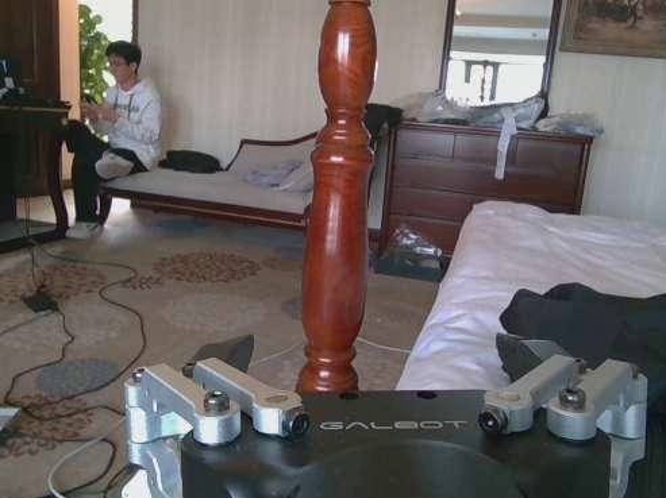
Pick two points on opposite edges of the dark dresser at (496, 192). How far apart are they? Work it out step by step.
Actual span: about 113.9 cm
Edges: (387, 184), (581, 199)
Span in the image = sqrt((581 - 387)^2 + (199 - 184)^2) = 195 px
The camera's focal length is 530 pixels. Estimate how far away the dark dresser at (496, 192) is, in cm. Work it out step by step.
Distance = focal length * actual span / span in the image = 530 * 113.9 / 195 = 309.6 cm
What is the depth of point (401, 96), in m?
3.687
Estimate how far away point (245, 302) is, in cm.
244.8
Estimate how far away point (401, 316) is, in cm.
245.9
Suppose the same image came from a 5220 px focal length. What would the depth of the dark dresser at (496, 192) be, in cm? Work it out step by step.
Distance = focal length * actual span / span in the image = 5220 * 113.9 / 195 = 3049.0 cm
